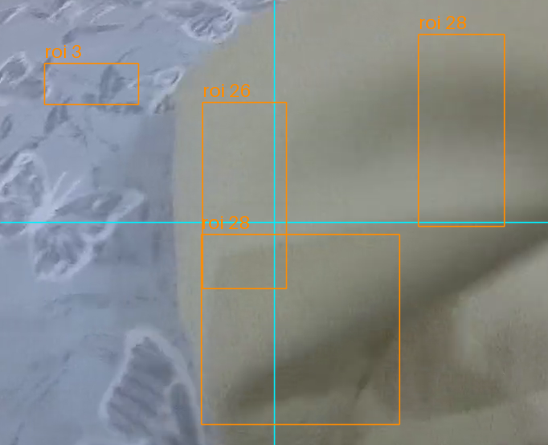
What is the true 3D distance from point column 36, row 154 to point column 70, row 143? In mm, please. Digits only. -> 27
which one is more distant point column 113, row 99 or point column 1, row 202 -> point column 113, row 99
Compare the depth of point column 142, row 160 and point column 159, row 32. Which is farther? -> point column 159, row 32
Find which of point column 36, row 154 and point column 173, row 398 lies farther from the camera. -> point column 36, row 154
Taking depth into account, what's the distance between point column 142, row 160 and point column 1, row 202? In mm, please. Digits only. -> 102
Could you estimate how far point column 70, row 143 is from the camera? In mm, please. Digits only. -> 343
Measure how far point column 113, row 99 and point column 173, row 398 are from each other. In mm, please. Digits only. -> 253
